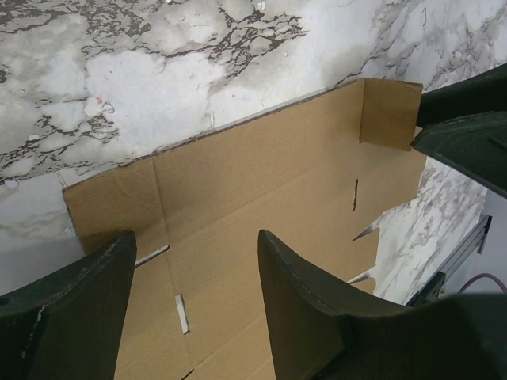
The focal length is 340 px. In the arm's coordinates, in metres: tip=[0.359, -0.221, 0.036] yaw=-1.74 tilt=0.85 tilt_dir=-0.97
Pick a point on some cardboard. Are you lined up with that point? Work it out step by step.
Cardboard: at (281, 174)
Spot straight below the gripper: (167, 222)
Gap right in the image ~ 0.081 m
Gap up in the image ~ 0.011 m
Image right, in the arm's axes = (cos(yaw), sin(yaw)) = (cos(-1.74), sin(-1.74)) = (-0.168, -0.986)
Image up, in the arm's axes = (-sin(yaw), cos(yaw)) = (0.986, -0.168)
Move = gap right * image right + gap up * image up = 0.081 * (-0.168, -0.986) + 0.011 * (0.986, -0.168) = (-0.003, -0.082) m
New position = tip + move = (0.359, -0.221) + (-0.003, -0.082) = (0.356, -0.303) m
Distance to move = sqrt((-0.003)**2 + (-0.082)**2) = 0.082 m
Lined up (within 0.02 m)? 0.082 >= 0.02, so no
